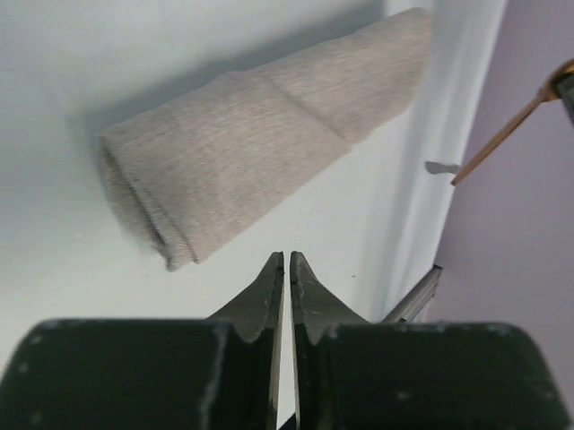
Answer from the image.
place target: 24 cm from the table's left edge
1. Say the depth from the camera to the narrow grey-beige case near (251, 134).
175mm
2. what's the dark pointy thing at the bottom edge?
the gripper's two fingers
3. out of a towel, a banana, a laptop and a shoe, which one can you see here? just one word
towel
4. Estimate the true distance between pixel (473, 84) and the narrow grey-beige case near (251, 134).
507mm
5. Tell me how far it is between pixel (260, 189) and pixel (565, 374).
856mm
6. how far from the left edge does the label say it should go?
the label says it should go 24 cm from the table's left edge.
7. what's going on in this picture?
a folded greyish-beige cloth is lying on a white surface, with dark gripper fingers at the bottom and part of a thin brown stick-like thing at the upper right.
